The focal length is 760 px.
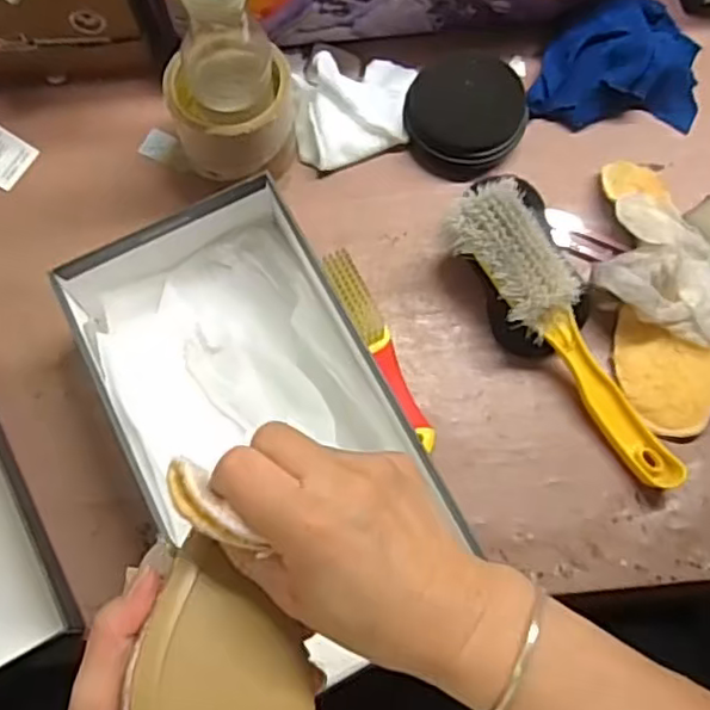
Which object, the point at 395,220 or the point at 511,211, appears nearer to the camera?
the point at 511,211

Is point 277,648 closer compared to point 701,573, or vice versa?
point 277,648

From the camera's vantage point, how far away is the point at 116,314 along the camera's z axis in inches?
20.84

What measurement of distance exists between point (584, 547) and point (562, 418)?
8.6 cm

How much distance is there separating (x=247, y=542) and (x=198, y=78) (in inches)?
12.85

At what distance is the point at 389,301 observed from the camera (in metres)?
0.56

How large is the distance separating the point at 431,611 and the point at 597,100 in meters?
0.44

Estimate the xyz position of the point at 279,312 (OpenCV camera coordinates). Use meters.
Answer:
(-0.054, -0.031, 0.531)

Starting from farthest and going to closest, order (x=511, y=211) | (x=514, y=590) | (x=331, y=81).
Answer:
(x=331, y=81) > (x=511, y=211) > (x=514, y=590)

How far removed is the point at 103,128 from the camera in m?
0.63

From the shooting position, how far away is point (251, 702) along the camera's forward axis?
1.031ft

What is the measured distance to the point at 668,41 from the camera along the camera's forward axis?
1.882 feet

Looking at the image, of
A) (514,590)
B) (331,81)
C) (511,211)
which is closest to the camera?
(514,590)

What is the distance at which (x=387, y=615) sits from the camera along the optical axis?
293 mm

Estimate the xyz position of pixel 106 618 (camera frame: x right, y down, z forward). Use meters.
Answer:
(-0.104, 0.109, 0.317)

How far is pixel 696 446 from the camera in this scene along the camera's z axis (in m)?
0.53

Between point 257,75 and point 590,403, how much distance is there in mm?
315

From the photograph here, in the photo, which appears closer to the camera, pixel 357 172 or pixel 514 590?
pixel 514 590

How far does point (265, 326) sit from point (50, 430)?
173 millimetres

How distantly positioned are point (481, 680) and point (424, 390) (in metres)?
0.26

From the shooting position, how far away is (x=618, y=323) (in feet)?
1.80

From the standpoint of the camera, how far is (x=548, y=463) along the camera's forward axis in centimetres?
52.5

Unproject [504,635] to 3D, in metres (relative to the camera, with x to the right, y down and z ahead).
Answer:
(0.057, 0.107, 0.300)
